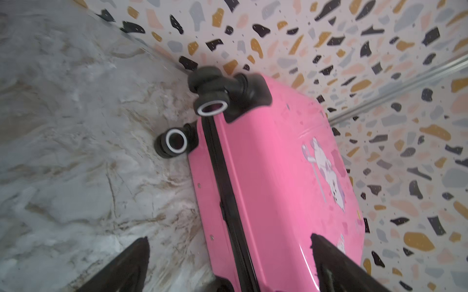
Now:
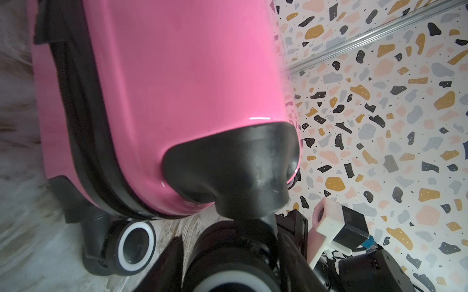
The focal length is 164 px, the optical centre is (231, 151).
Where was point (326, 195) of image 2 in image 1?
[407, 254]
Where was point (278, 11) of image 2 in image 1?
[318, 82]
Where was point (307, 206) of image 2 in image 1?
[382, 265]
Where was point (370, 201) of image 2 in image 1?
out of view
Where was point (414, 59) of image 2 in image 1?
out of view
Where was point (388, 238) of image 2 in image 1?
out of view
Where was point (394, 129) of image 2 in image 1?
out of view
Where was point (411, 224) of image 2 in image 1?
out of view
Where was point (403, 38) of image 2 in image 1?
out of view
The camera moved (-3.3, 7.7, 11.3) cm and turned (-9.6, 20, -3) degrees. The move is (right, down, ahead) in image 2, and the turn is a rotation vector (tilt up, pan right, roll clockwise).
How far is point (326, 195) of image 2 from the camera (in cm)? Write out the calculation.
Match in image 1: (407, 254)
Lens distortion: small, but non-square pixels can throw off triangulation
Depth ≈ 65.9 cm
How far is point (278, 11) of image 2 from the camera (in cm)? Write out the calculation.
Match in image 1: (318, 82)
Lens distortion: small, but non-square pixels can throw off triangulation
Depth ≈ 50.4 cm
